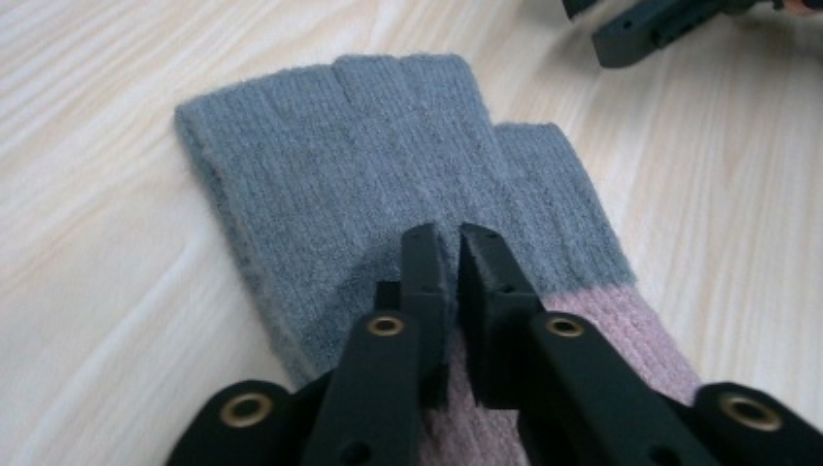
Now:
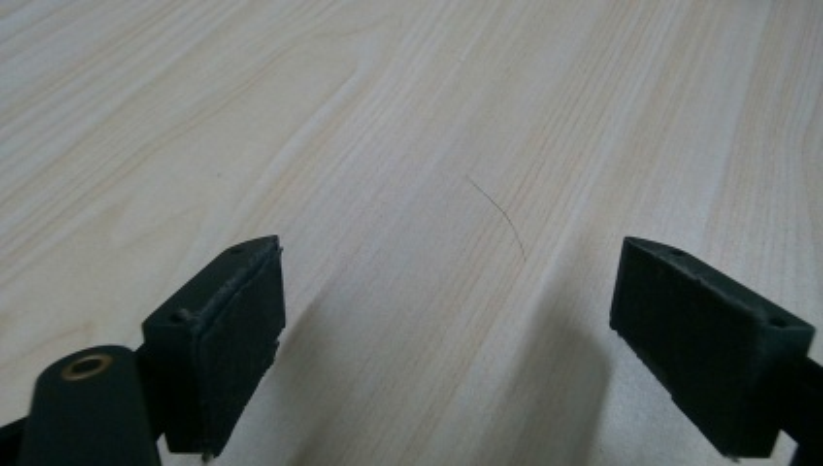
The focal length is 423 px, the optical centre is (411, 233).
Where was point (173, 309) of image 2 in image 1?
on the gripper
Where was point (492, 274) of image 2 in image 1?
out of view
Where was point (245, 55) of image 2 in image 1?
[34, 215]
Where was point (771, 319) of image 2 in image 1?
on the gripper
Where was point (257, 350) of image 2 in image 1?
on the gripper
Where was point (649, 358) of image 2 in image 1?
on the gripper
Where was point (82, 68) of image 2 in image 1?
out of view
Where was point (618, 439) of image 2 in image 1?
out of view
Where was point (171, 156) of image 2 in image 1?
out of view
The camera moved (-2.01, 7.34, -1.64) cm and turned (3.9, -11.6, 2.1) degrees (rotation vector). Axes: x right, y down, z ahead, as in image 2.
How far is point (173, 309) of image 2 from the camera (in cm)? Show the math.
Same point in image 1: it moves with the camera, so can't triangulate
Depth ≈ 6.3 cm
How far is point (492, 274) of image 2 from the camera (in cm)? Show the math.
Same point in image 1: out of view, so can't triangulate
Depth ≈ 11.6 cm
